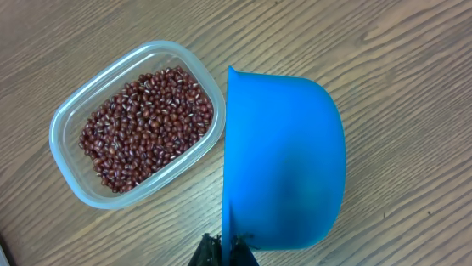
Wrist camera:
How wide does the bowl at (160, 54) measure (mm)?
About 161 mm

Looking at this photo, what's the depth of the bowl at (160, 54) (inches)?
About 10.3 in

